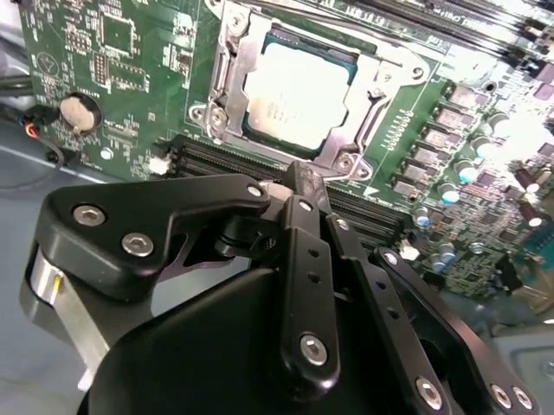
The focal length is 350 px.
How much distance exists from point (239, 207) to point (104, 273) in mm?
44

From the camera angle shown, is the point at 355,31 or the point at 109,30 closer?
the point at 355,31

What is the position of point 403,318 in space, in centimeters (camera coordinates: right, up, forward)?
(3.1, -2.7, 8.3)

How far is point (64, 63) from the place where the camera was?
180mm

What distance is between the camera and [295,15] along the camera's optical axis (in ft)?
0.472

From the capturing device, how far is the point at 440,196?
17.9 cm

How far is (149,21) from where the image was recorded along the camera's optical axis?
0.520 feet

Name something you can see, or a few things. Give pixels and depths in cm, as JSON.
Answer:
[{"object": "green motherboard", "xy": [113, 52], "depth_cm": 17.1}, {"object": "metal-framed socket", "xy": [227, 60], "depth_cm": 15.7}]

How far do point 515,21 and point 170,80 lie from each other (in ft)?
0.500

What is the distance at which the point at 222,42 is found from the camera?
15.4cm

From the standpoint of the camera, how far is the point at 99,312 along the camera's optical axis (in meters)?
0.066

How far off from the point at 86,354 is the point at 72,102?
0.165 meters

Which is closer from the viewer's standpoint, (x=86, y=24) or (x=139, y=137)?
(x=86, y=24)

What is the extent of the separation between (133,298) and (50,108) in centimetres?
17.8

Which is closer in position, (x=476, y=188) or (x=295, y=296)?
(x=295, y=296)

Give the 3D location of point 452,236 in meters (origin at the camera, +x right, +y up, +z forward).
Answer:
(0.103, -0.018, 0.199)

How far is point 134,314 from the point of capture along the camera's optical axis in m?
0.070

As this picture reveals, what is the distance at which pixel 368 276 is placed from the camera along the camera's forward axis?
93 millimetres
